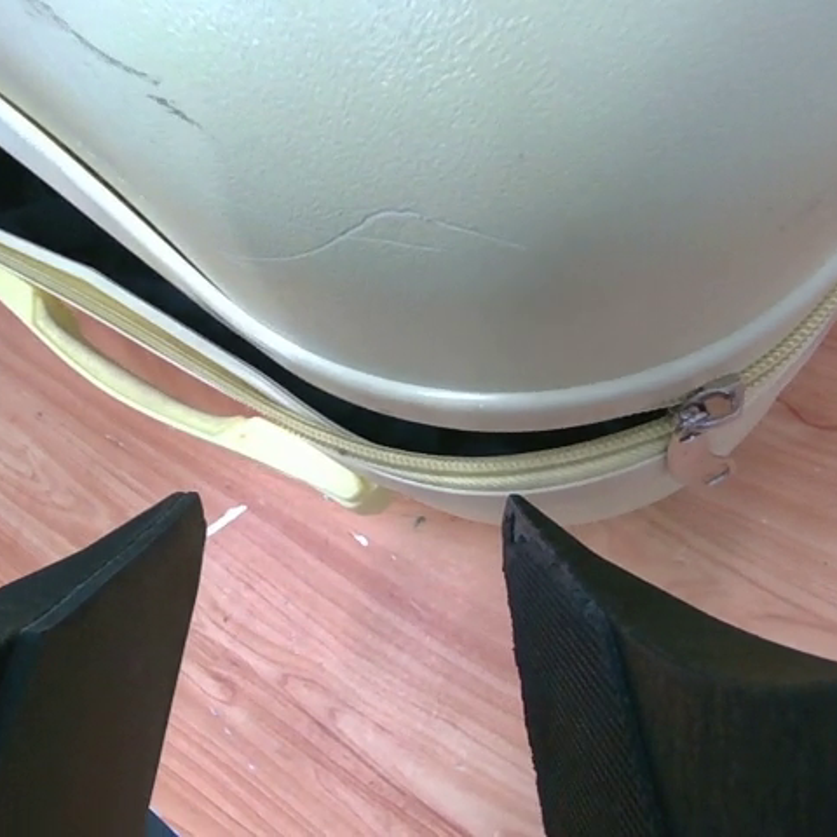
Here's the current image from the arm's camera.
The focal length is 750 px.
**Question:** In a mirror-image copy of this picture, where would the yellow handle near column 244, row 435 be relative to the zip slider near column 707, row 410: right or left?
A. left B. right
**Answer:** B. right

**Question:** Suppose both were swapped for identical balls at the same spots. Which ball would appear tinier, the zip slider near column 707, row 410 or the yellow handle near column 244, row 435?
A. the zip slider B. the yellow handle
**Answer:** B. the yellow handle

**Question:** Which way should a virtual pan shift the view, right or left, so that the yellow handle near column 244, row 435 drifts toward the edge?
A. left B. right
**Answer:** B. right

**Question:** Turning the photo upside down by spinning it 180 degrees, on which side would the zip slider near column 707, row 410 appear, left or right?
A. left B. right
**Answer:** A. left

